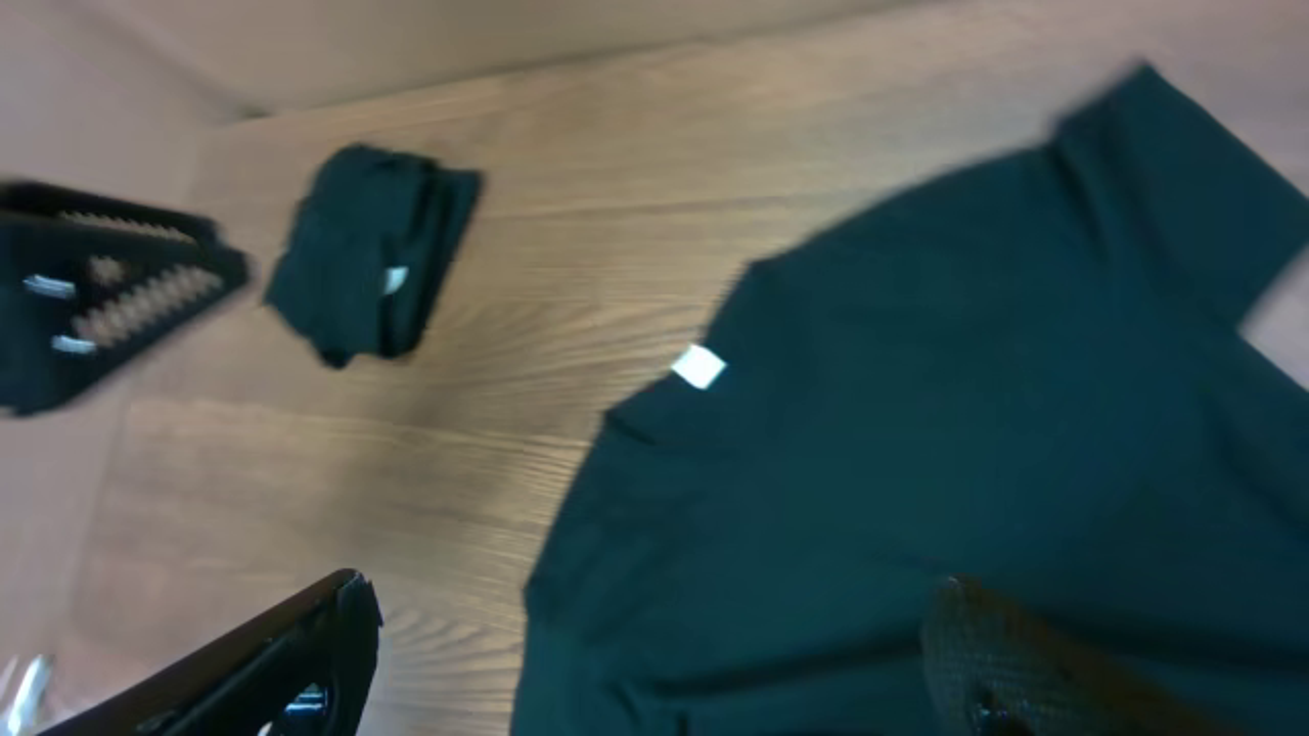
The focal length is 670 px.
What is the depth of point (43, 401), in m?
0.228
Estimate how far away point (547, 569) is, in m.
0.540
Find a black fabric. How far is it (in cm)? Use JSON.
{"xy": [997, 411], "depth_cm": 43.4}
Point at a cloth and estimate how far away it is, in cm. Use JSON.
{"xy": [383, 213], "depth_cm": 65.3}
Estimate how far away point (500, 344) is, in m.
0.616
